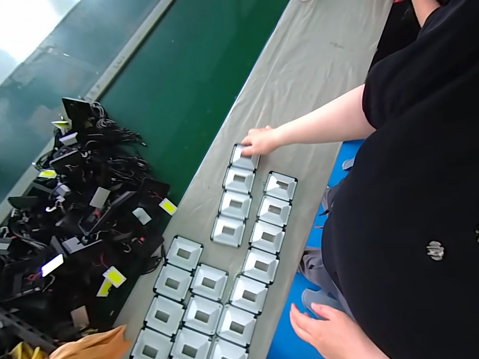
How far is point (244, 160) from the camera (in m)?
0.592
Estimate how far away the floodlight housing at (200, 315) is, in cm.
49.5
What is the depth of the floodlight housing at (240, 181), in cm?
58.1
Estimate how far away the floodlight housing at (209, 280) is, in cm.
51.2
